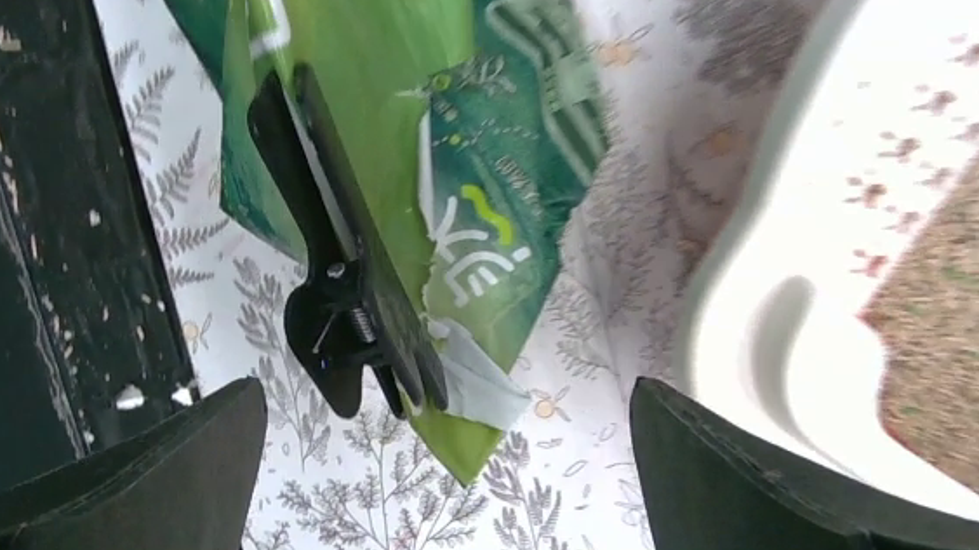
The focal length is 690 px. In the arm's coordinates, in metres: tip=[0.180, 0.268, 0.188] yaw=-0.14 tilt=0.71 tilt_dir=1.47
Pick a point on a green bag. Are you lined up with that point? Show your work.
Green bag: pixel (510, 98)
Going straight down, the gripper lands at: (457, 337)
Error right in the picture ~ 0.016 m
Error up in the picture ~ 0.073 m
Picture right, in the arm's axes = (cos(yaw), sin(yaw)) = (cos(-0.14), sin(-0.14)) = (0.990, -0.140)
Picture up, in the arm's axes = (-sin(yaw), cos(yaw)) = (0.140, 0.990)
Move = error right * picture right + error up * picture up = 0.016 * (0.990, -0.140) + 0.073 * (0.140, 0.990) = (0.026, 0.070) m
Goal = tip + move = (0.180, 0.268) + (0.026, 0.070) = (0.206, 0.338) m
Length of the move = sqrt(0.026**2 + 0.070**2) = 0.075 m
Lined up (within 0.02 m)? 0.075 >= 0.02, so no
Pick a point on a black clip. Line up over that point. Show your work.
Black clip: pixel (352, 319)
Going straight down, the gripper lands at: (457, 337)
Error right in the picture ~ -0.022 m
Error up in the picture ~ 0.014 m
Picture right, in the arm's axes = (cos(yaw), sin(yaw)) = (cos(-0.14), sin(-0.14)) = (0.990, -0.140)
Picture up, in the arm's axes = (-sin(yaw), cos(yaw)) = (0.140, 0.990)
Move = error right * picture right + error up * picture up = -0.022 * (0.990, -0.140) + 0.014 * (0.140, 0.990) = (-0.020, 0.017) m
Goal = tip + move = (0.180, 0.268) + (-0.020, 0.017) = (0.160, 0.285) m
Length of the move = sqrt((-0.020)**2 + 0.017**2) = 0.026 m
Lined up already (within 0.02 m)? 0.026 >= 0.02, so no
